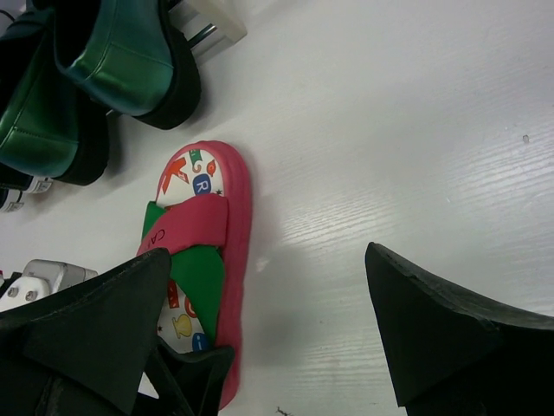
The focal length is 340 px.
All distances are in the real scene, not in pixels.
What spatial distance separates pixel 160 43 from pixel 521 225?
0.317 m

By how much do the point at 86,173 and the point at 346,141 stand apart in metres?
0.282

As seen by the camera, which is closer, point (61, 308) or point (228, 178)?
point (61, 308)

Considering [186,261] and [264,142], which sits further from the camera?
[264,142]

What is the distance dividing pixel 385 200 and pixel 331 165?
5.5 cm

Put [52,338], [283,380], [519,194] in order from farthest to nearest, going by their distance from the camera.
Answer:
[283,380] > [519,194] > [52,338]

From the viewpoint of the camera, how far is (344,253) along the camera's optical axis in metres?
0.283

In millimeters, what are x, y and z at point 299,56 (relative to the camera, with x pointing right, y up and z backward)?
(19, 141, -312)

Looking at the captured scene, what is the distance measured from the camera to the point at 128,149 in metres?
0.415

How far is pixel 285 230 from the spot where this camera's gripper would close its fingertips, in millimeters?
161

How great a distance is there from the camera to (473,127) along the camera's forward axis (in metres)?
0.243

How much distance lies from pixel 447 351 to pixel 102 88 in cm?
29.4

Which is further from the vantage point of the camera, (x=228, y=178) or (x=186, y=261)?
(x=228, y=178)

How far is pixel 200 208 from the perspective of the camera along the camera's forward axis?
29.1 centimetres

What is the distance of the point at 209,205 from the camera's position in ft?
0.966

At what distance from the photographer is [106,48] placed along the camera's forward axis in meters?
0.254

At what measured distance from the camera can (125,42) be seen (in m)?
0.267

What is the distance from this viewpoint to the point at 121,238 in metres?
0.412

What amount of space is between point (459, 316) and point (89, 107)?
41.2 cm

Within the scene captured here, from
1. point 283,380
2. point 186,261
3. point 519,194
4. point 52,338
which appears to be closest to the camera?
point 52,338

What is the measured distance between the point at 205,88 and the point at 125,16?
0.346 feet

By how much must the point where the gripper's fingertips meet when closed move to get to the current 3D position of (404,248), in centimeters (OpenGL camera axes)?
(10.2, -1.0, -11.2)

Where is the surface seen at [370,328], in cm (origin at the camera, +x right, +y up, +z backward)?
(7.3, -9.3, -26.9)

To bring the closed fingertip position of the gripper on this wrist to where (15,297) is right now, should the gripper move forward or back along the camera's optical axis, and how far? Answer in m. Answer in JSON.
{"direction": "forward", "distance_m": 0.034}

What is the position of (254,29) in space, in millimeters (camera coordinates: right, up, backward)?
(-24, 180, -338)

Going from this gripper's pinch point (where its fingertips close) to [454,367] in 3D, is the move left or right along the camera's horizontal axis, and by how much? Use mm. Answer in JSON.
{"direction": "right", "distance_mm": 44}

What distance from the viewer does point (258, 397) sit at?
1.028 feet
